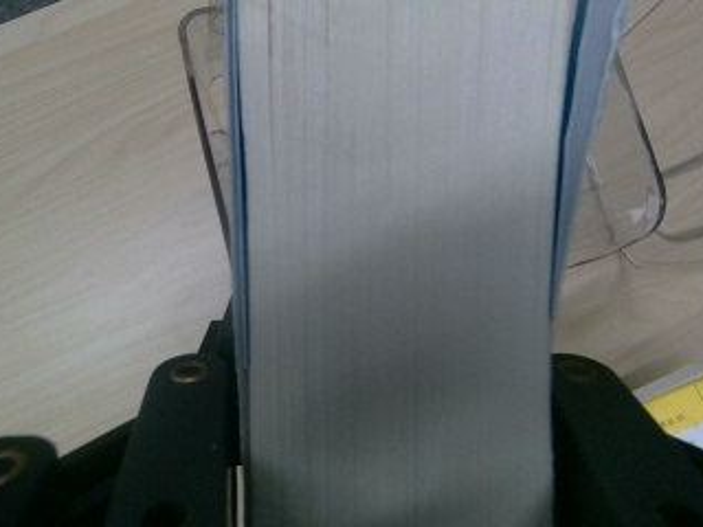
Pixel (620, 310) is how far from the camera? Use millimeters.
337 millimeters
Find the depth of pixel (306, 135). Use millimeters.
62 millimeters
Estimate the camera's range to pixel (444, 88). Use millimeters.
62 millimeters
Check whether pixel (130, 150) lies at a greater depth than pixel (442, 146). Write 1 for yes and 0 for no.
1
